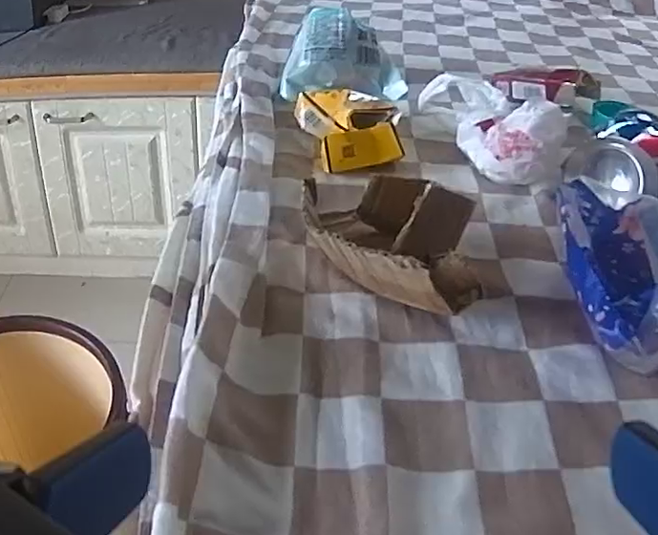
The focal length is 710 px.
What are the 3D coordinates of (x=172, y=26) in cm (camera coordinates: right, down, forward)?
(-34.7, -51.9, 145.7)

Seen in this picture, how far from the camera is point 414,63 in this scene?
2.302ft

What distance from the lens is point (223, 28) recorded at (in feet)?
4.794

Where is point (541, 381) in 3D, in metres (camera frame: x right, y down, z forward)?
(0.105, 0.057, 0.338)

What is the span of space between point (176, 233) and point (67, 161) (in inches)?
44.41

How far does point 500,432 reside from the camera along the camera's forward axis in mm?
310

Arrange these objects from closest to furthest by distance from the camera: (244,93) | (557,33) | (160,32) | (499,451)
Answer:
(499,451) < (244,93) < (557,33) < (160,32)

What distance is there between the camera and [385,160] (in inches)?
19.59

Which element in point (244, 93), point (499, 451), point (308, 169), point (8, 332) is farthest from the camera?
point (8, 332)

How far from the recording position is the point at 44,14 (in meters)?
1.507

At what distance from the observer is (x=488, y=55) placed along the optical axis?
737 millimetres

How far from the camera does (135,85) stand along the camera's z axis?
4.330 feet

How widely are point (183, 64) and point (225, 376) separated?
3.631 feet

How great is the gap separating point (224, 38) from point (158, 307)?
45.19 inches

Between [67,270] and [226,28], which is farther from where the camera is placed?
[67,270]

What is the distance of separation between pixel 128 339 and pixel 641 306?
1.294 m

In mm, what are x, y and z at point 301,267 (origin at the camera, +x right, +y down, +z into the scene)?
(-16, 0, 407)

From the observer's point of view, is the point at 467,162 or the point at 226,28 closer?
the point at 467,162

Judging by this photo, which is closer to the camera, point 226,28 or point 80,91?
point 80,91

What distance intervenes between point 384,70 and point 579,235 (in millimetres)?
330

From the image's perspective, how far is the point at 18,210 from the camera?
1516 mm

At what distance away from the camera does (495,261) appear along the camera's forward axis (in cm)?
42.1

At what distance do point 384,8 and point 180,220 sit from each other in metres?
0.531
